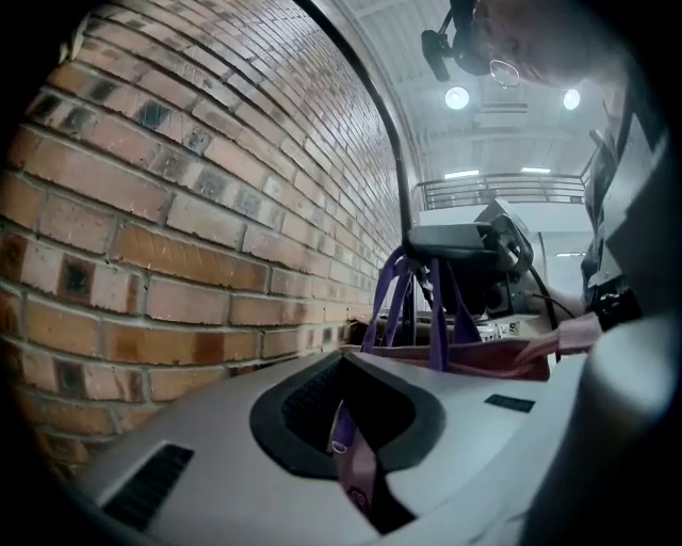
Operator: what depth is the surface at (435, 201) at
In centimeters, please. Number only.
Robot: 366.2
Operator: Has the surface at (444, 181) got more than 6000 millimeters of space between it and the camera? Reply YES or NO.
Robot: NO
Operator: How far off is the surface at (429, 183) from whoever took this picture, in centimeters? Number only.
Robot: 370.8
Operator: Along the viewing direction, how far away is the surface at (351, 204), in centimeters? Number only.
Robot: 57.8
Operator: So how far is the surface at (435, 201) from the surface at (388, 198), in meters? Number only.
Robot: 3.605
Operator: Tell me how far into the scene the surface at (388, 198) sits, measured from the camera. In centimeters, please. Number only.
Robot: 104.7
